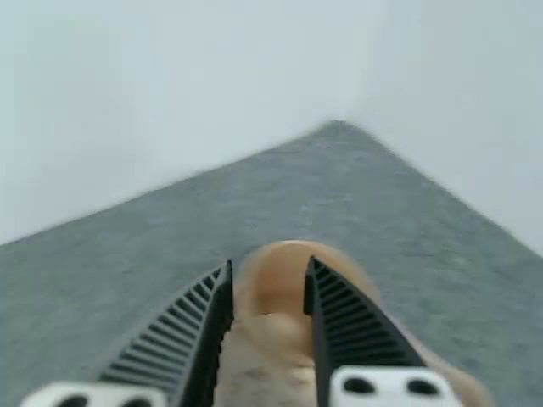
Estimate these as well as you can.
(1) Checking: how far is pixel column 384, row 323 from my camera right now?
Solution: About 0.090 m
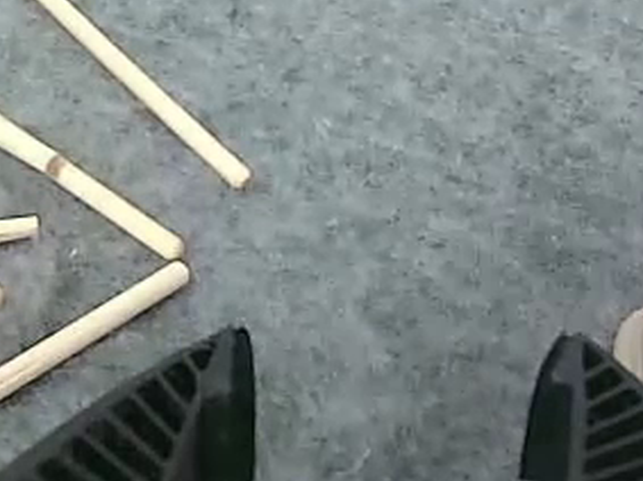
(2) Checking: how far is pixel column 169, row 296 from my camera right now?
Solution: About 0.232 m
